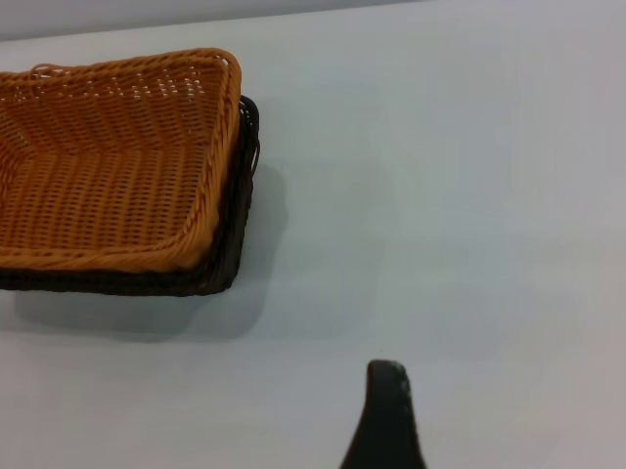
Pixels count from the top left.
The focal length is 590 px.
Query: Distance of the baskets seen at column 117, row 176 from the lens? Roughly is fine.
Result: The photo places the baskets seen at column 117, row 176 at a depth of 59 cm.
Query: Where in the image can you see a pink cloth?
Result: I can't see the pink cloth here.
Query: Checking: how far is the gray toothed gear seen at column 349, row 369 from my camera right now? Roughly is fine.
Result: I don't see any gray toothed gear in this image.
